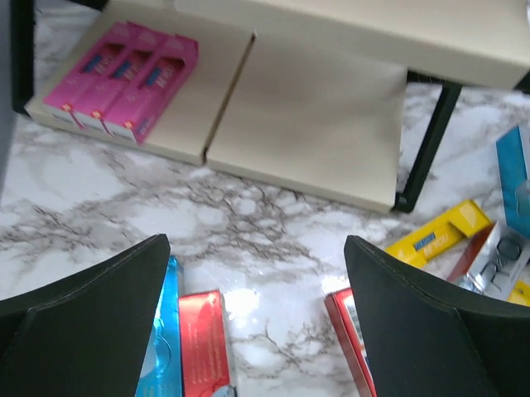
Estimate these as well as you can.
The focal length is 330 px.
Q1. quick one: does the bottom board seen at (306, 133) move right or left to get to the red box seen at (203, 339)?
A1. left

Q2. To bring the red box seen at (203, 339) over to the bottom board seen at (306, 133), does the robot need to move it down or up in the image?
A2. up

